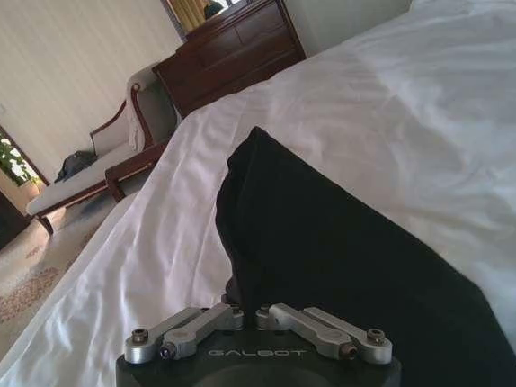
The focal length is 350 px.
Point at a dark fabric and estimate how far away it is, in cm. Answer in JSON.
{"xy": [79, 161], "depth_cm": 365.1}
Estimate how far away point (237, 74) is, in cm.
288.8
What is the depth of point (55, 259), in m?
2.991
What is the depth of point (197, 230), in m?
0.630
